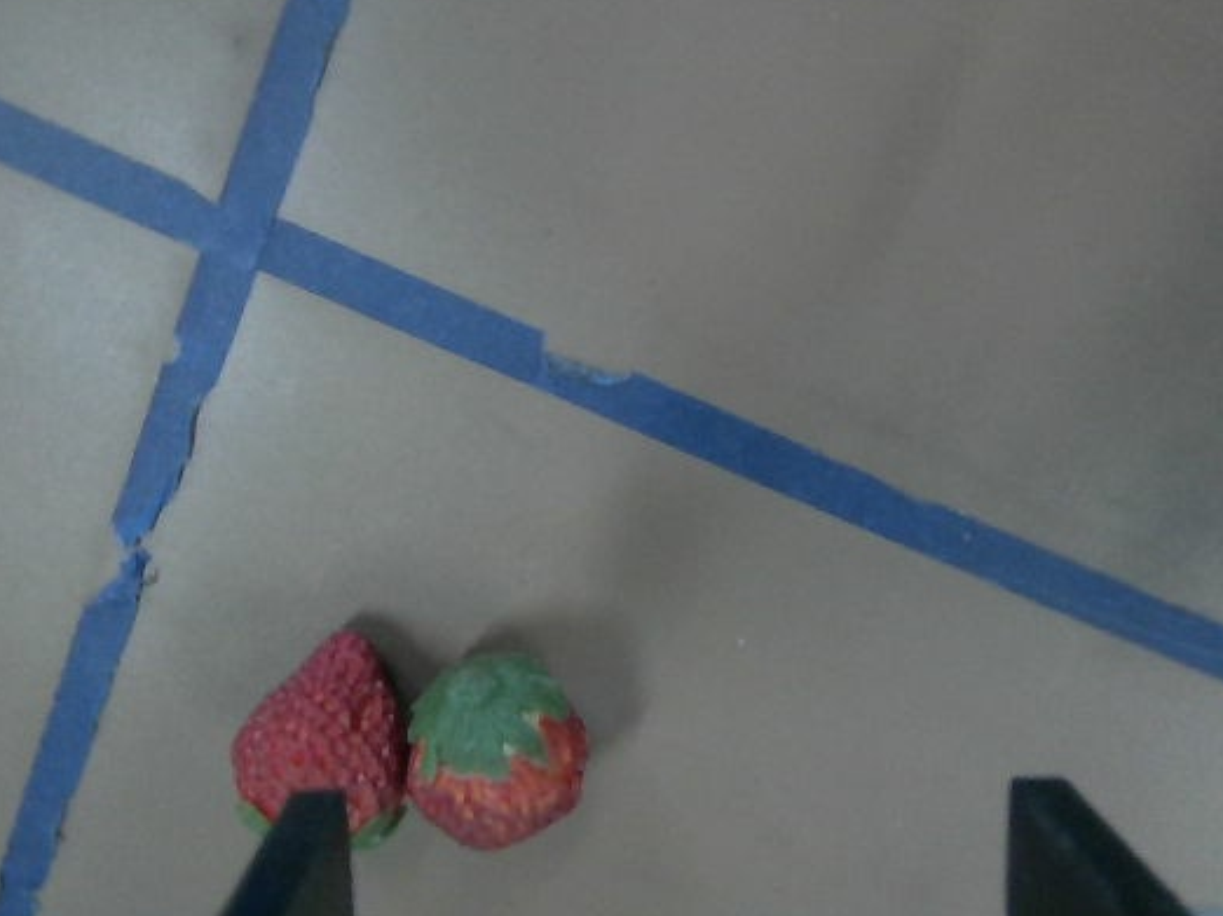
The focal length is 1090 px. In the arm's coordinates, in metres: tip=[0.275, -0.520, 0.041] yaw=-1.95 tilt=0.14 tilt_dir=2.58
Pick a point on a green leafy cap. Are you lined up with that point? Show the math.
Green leafy cap: pixel (483, 706)
Going straight down, the gripper lands at: (662, 668)
Error right in the image ~ -0.031 m
Error up in the image ~ 0.004 m
Image right, in the arm's axes = (cos(yaw), sin(yaw)) = (cos(-1.95), sin(-1.95)) = (-0.370, -0.929)
Image up, in the arm's axes = (-sin(yaw), cos(yaw)) = (0.929, -0.370)
Move = error right * image right + error up * image up = -0.031 * (-0.370, -0.929) + 0.004 * (0.929, -0.370) = (0.015, 0.027) m
New position = tip + move = (0.275, -0.520) + (0.015, 0.027) = (0.290, -0.493) m
Length of the move = sqrt(0.015**2 + 0.027**2) = 0.031 m
Lined up (within 0.02 m)? 0.031 >= 0.02, so no
